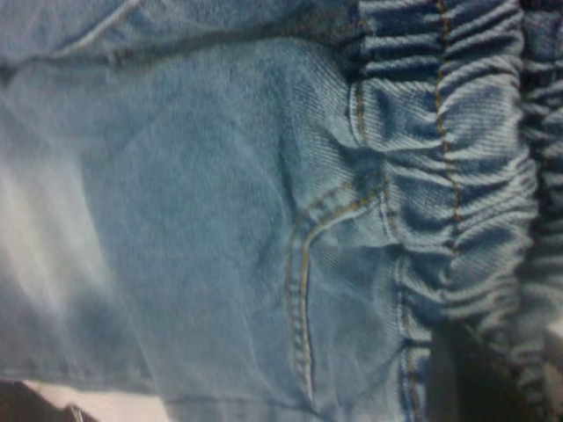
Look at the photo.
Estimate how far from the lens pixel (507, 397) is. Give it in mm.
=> 92
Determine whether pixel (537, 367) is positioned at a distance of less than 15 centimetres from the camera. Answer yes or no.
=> Yes.
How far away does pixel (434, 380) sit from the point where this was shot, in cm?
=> 12.0
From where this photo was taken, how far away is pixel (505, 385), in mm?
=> 97
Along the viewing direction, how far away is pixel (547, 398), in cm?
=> 10.9
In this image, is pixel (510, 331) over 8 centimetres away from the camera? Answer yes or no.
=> Yes.
